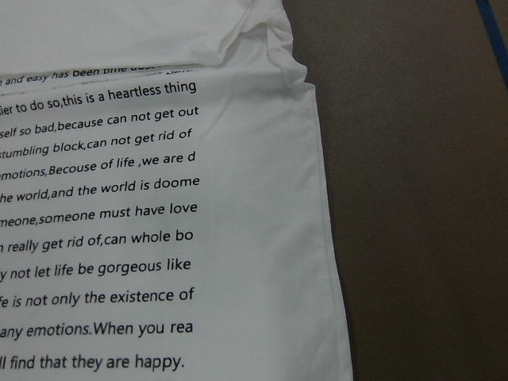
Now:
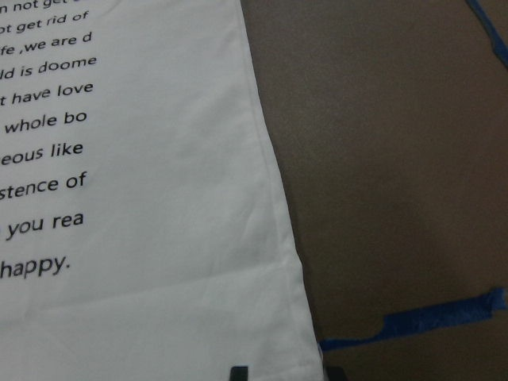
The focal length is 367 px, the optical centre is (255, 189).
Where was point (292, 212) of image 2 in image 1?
[352, 347]
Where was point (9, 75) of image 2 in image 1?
[131, 188]
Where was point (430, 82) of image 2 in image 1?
[482, 238]
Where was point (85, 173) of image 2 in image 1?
[193, 288]
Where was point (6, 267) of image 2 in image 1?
[139, 359]
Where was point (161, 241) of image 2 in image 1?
[250, 357]
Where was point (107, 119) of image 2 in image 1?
[209, 240]
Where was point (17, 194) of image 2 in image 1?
[143, 299]
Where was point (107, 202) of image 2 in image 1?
[210, 316]
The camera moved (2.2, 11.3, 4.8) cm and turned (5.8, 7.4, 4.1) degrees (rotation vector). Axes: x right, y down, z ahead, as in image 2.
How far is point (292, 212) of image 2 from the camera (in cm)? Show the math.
In image 1: (352, 347)
Lens distortion: small
Without the rotation = (352, 347) rotated by (-5.8, -7.4, -4.1) degrees = (319, 382)
Disparity in y = 382 - 212 = 170 px
Pixels from centre = 382 - 189 = 193 px
Depth = (focal length * move down - pixels from centre * move ahead) / disparity = (367 * 11.3 - 193 * 4.8) / 170 = (4147.1 - 926.4) / 170 = 3220.7 / 170 = 18.9 cm
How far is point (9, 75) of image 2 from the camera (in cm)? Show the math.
In image 1: (131, 188)
Lens distortion: small
Without the rotation = (131, 188) rotated by (-5.8, -7.4, -4.1) degrees = (76, 237)
Disparity in y = 237 - 75 = 162 px
Pixels from centre = 237 - 189 = 48 px
Depth = (focal length * move down - pixels from centre * move ahead) / disparity = (367 * 11.3 - 48 * 4.8) / 162 = (4147.1 - 230.4) / 162 = 3916.7 / 162 = 24.2 cm
